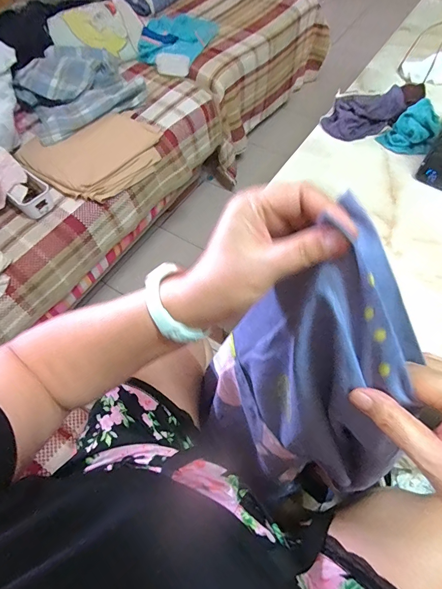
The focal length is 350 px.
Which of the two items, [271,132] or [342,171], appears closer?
[342,171]

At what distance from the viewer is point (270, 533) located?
43.8 centimetres

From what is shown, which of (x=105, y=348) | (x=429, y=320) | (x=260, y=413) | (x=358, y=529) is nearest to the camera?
(x=105, y=348)

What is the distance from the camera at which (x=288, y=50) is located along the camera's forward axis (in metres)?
1.444

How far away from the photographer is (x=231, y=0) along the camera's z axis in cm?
147.1

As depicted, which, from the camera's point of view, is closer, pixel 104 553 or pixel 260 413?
pixel 104 553

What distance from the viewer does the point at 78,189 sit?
0.911 m

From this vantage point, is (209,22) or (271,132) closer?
(209,22)

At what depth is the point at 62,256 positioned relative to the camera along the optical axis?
879 millimetres

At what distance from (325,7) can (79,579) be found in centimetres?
286.0

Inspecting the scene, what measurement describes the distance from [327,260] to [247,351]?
18.9 centimetres

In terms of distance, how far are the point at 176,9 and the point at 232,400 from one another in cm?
167.3

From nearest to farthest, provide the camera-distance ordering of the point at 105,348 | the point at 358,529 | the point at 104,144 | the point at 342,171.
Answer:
1. the point at 105,348
2. the point at 358,529
3. the point at 342,171
4. the point at 104,144

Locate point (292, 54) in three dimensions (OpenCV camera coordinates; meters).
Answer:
(0.301, -1.013, 1.496)

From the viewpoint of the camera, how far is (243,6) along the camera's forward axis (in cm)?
142.3

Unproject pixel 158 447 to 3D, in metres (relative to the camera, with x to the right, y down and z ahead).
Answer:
(-0.092, 0.224, 0.519)

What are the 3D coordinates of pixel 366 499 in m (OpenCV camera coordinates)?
(0.206, 0.290, 0.501)

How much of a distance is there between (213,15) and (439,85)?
0.916m

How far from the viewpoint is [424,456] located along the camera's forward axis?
0.220m

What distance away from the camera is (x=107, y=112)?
41.73 inches

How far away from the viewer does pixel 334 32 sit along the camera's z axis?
207.7 centimetres

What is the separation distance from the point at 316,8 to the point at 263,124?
1.565 ft

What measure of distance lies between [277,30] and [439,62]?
62.3 centimetres
